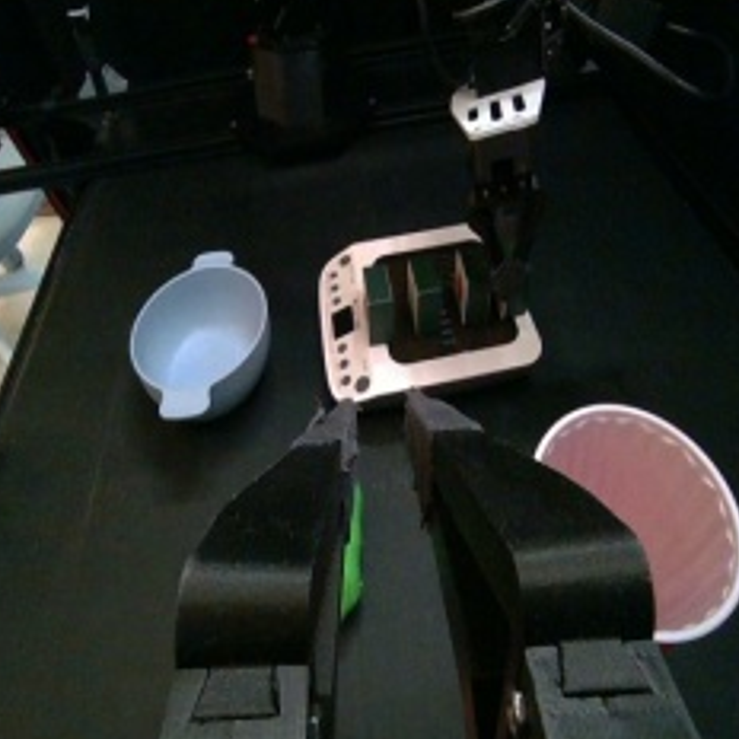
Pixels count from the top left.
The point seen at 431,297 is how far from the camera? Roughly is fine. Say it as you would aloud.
Forty-one centimetres
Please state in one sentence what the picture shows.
A black gripper is positioned over a dark work surface holding a bowl, a pale device with buttons along one side, and a pink container.
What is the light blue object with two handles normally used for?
Holding food or liquids
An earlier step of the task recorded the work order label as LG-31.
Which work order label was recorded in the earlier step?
LG-31
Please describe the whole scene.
Two black gripper fingers extend over a dark surface, with a bright green object partly hidden behind the left one. A light blue two-handled bowl stands to the left, a pale frame-like device with dark green items inside is in the centre, and a round pink container with a white rim is to the right. Another robotic arm reaches toward the device from the dark background.
